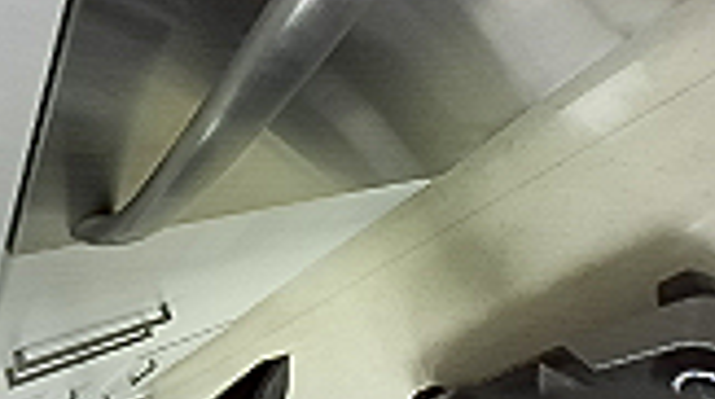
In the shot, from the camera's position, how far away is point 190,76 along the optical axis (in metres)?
0.237

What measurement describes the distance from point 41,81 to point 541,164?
81.5 cm

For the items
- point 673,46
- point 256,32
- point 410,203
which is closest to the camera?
point 256,32

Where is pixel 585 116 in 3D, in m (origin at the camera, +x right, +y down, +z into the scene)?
(0.432, -0.158, 0.756)

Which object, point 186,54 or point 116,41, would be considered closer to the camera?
point 116,41

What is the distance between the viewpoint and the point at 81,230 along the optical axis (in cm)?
31.5

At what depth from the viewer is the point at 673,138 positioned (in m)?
0.680

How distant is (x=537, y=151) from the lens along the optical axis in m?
0.812

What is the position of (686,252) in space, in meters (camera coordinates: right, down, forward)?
(0.561, 0.090, 0.679)

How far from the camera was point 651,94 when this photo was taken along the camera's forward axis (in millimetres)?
693

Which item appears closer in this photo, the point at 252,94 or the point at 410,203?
the point at 252,94

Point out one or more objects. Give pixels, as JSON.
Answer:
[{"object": "dishwasher", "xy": [458, 85]}]

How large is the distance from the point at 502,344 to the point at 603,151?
1.508 ft

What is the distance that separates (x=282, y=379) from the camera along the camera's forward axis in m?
0.131

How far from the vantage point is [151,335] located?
2.675 ft

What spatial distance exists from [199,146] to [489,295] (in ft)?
2.721

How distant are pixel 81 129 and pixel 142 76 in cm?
4.8

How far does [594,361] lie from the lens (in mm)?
550
